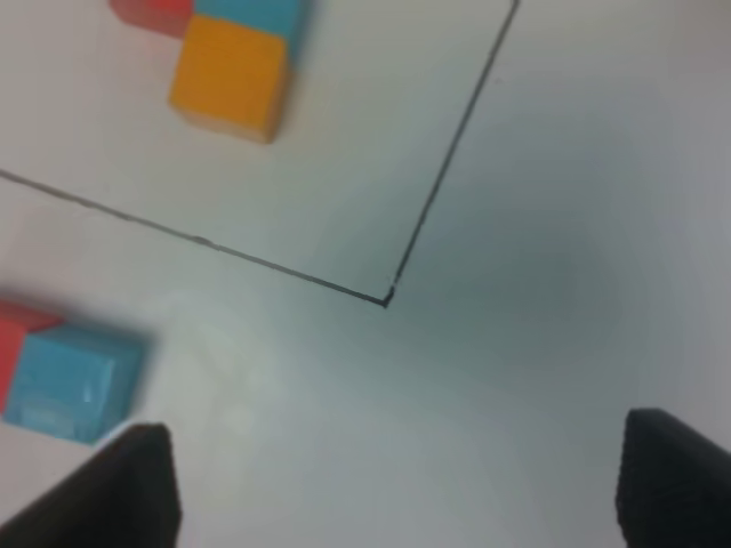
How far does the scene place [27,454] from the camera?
0.330m

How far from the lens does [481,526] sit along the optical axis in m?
0.342

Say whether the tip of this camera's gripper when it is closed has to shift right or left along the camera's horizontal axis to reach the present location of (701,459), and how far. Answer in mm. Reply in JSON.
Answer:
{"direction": "right", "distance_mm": 43}

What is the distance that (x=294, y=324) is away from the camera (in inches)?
13.22

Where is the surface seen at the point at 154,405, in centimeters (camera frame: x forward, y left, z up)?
(33.3, 10.1, -6.2)

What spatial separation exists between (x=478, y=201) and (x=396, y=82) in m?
0.069

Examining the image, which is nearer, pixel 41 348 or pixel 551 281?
pixel 41 348

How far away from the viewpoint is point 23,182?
1.076 ft

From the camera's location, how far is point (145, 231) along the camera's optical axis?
1.087 ft

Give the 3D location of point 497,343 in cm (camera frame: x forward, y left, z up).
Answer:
(34.1, -6.3, -3.3)

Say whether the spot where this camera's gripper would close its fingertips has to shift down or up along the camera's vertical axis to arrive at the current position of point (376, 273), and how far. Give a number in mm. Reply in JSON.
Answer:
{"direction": "up", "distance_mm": 31}

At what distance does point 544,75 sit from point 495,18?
0.036 m

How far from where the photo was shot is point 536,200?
342 mm

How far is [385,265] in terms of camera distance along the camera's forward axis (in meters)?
0.338

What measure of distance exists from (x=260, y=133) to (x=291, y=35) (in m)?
0.042

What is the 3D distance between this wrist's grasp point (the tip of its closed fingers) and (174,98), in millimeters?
218

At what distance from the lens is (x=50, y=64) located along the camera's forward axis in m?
0.328

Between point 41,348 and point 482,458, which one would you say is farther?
point 482,458

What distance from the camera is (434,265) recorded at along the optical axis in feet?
1.113

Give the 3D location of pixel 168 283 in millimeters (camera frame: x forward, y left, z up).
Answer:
(332, 95, -4)

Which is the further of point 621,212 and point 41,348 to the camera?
point 621,212

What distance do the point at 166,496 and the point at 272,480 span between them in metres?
0.232

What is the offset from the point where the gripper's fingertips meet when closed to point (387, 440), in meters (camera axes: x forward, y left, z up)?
(0.219, -0.007, -0.051)

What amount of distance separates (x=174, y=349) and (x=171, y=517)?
22.5 centimetres

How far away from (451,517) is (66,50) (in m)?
0.288
